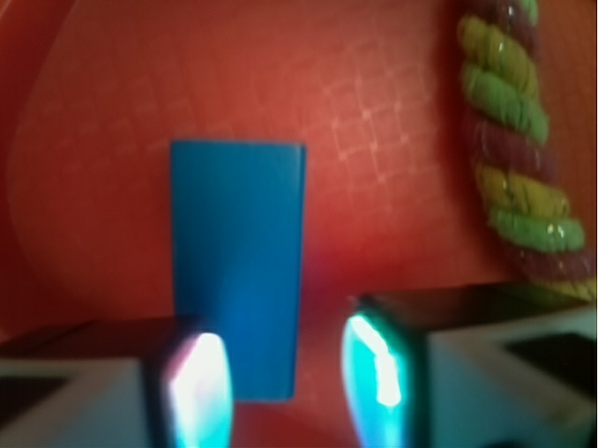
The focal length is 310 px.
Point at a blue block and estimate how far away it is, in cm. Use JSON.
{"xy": [237, 191], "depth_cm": 6.9}
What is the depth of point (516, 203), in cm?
6.7
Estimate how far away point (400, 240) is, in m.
0.083
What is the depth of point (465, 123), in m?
0.071
